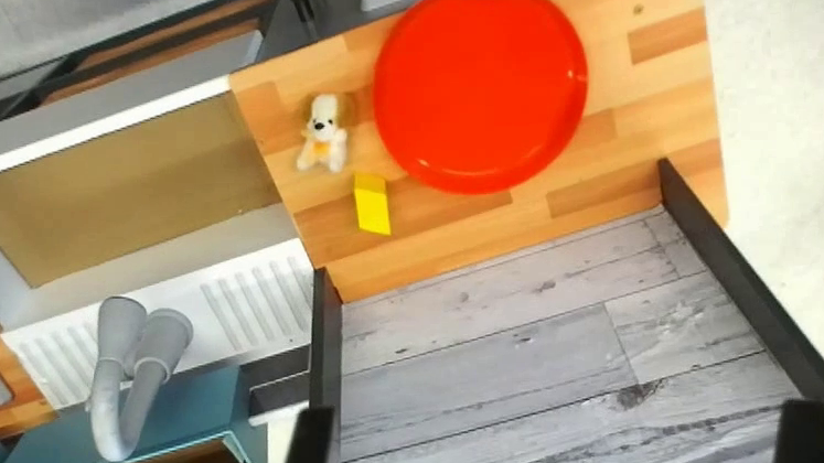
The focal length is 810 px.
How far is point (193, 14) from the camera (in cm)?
105.0
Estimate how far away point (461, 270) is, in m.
0.780
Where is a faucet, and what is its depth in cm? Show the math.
Position in the image: (127, 344)
Edges: (107, 460), (148, 312)
Span in the image = √((148 − 107)² + (460 − 312)²) = 154 px
True span ≈ 12.1 cm
Depth = focal length × true span ÷ span in the image = 810 × 12.1 ÷ 154 = 63.6 cm
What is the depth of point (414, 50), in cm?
65.7
